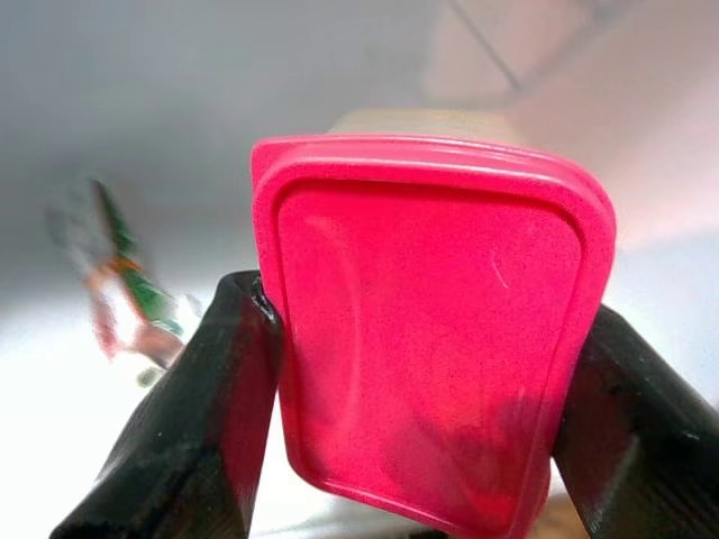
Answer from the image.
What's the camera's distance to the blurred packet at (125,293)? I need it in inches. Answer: 8.2 inches.
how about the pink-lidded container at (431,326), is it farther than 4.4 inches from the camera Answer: Nope.
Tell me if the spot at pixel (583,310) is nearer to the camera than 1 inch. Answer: Nope.
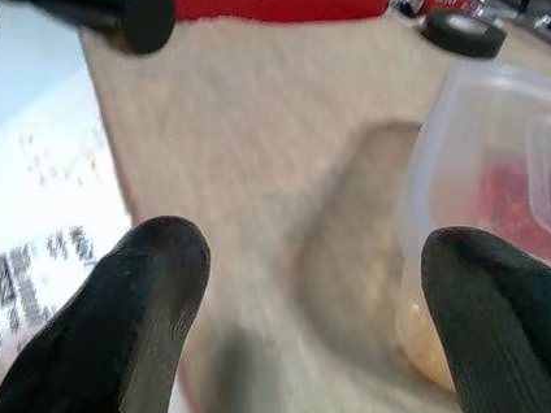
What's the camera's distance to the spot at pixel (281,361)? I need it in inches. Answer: 6.9 inches.
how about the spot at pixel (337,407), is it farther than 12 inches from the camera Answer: Nope.
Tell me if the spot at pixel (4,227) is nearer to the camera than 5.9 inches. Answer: Nope.
